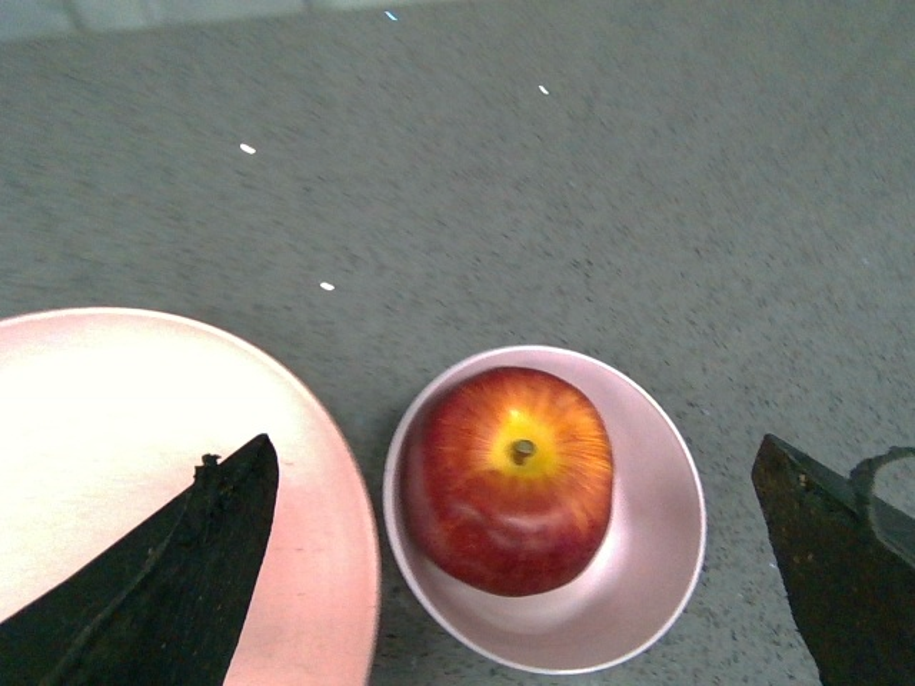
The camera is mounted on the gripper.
From the wrist camera, does the plate seen at [115, 429] show up left or right of the gripper?
Left
what is distance of the plate seen at [115, 429] to the camera
A rough figure will do.
24 cm
how much distance between gripper fingers and the apple seen at [508, 480]
A rough figure will do.
8 cm
